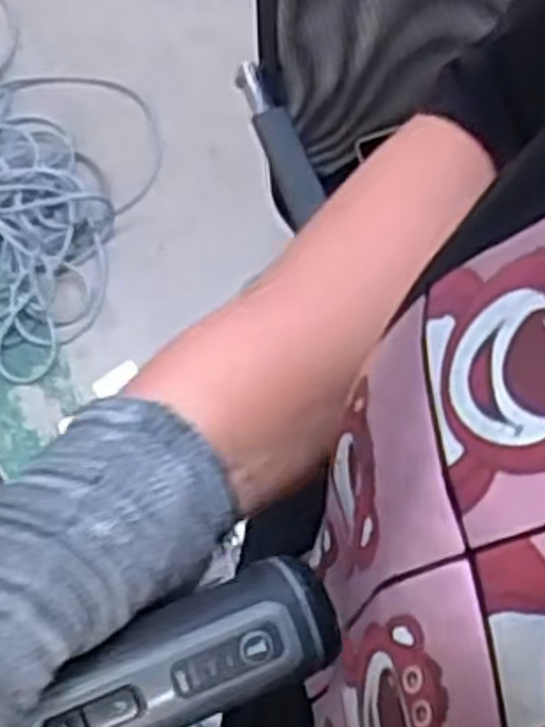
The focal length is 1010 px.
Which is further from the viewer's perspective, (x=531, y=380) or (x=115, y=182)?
(x=115, y=182)

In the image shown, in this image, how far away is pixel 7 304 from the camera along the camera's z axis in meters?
1.51

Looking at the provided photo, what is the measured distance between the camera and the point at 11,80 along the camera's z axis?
169.5 centimetres

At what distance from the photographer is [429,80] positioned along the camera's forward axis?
114.6cm

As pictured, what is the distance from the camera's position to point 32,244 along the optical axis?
1530 mm

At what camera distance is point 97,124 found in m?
1.65

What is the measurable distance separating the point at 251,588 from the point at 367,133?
3.182ft

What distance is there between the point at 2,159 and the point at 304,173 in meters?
0.74

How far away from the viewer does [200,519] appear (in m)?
0.28

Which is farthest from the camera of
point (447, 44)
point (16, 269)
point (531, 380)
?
point (16, 269)

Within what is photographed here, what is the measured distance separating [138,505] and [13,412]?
4.138 feet

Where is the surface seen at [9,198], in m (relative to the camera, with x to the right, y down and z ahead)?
(-0.396, -0.244, 1.561)

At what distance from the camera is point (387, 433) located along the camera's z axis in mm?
249

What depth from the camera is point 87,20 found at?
5.758 ft

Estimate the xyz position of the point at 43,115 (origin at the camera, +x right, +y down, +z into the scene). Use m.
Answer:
(-0.363, -0.385, 1.663)

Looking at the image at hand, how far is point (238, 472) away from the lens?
0.29 m

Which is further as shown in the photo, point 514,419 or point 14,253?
point 14,253

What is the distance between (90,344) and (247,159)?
16.13 inches

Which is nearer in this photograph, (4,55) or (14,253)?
(14,253)

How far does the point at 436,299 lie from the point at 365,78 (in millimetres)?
798

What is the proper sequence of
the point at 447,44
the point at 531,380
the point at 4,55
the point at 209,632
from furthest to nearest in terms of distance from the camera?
1. the point at 4,55
2. the point at 447,44
3. the point at 209,632
4. the point at 531,380

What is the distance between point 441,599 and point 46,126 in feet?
5.05

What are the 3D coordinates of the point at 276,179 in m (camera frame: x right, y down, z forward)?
(0.002, -0.175, 1.025)
